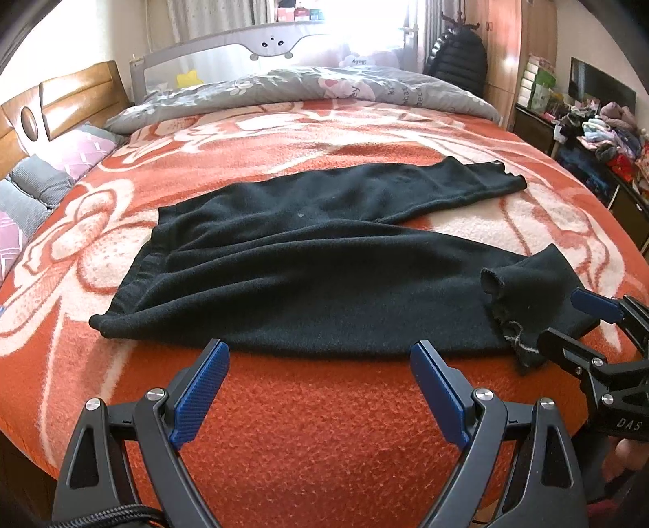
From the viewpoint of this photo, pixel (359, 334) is 7.2 inches away.
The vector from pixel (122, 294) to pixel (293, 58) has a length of 63.3 inches.
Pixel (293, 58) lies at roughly 45.4 inches from the camera.
